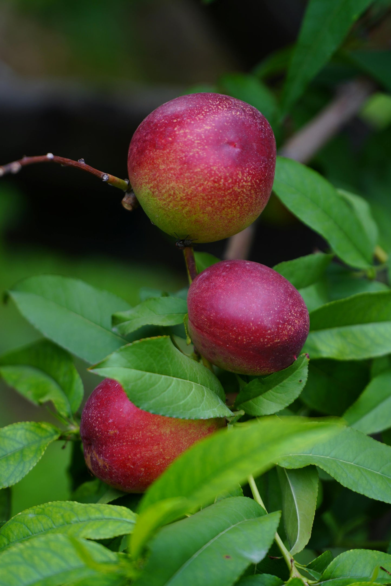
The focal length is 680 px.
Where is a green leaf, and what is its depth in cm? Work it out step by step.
Pixel: (221, 468)
Opposite edges: (133, 533), (335, 424)
Apparent size = √((335 − 133)² + (533 − 424)²) = 230 px
True size ≈ 7.4 cm
Depth = focal length × true size / apparent size = 680 × 7.4 / 230 = 21.9 cm
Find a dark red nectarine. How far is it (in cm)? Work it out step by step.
Pixel: (203, 166)
Opposite edges: (152, 221), (255, 108)
Apparent size = √((255 − 152)² + (221 − 108)²) = 153 px
True size ≈ 6.5 cm
Depth = focal length × true size / apparent size = 680 × 6.5 / 153 = 28.9 cm
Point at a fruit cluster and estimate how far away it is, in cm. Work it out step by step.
Pixel: (227, 298)
Opposite edges: (145, 489), (233, 99)
Apparent size = √((233 − 145)² + (489 − 99)²) = 400 px
True size ≈ 17.0 cm
Depth = focal length × true size / apparent size = 680 × 17.0 / 400 = 28.9 cm
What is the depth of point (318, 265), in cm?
35.7
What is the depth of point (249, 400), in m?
0.30
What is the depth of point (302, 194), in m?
0.37
